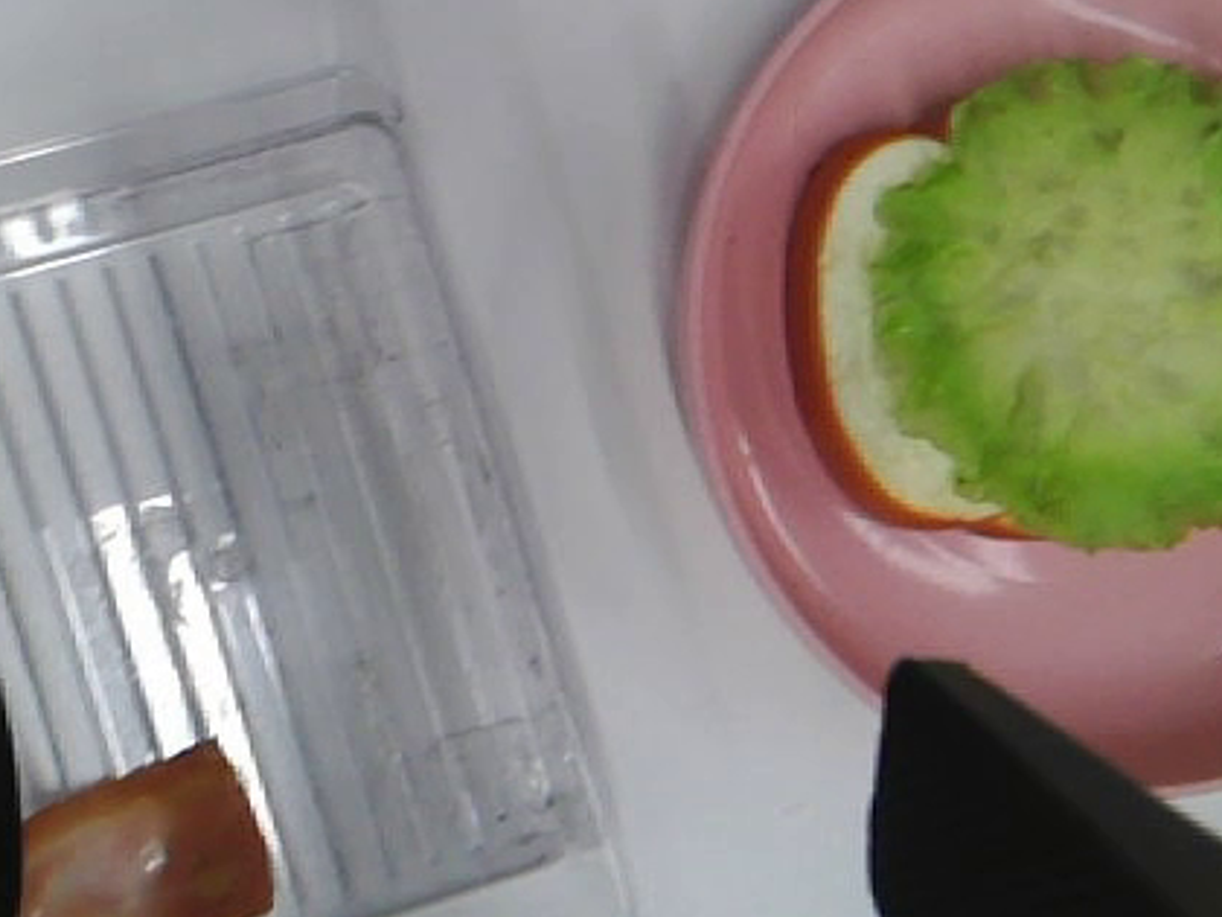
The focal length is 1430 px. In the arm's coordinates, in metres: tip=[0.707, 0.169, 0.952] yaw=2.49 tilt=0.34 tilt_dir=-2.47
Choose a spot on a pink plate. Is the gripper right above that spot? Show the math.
Pink plate: at (1214, 659)
Going straight down, the gripper lands at: (342, 495)
Error right in the picture ≈ 0.213 m
Error up in the picture ≈ -0.037 m
Picture right, in the arm's axes = (cos(yaw), sin(yaw)) = (cos(2.49), sin(2.49)) = (-0.795, 0.606)
Picture up, in the arm's axes = (-sin(yaw), cos(yaw)) = (-0.606, -0.795)
Move = error right × picture right + error up × picture up = 0.213 × (-0.795, 0.606) + (-0.037) × (-0.606, -0.795) = (-0.147, 0.158) m
Goal = tip + move = (0.707, 0.169) + (-0.147, 0.158) = (0.560, 0.327) m
Distance to move = √((-0.147)² + 0.158²) = 0.216 m
Lined up (within 0.02 m)? 0.216 ≥ 0.02, so no
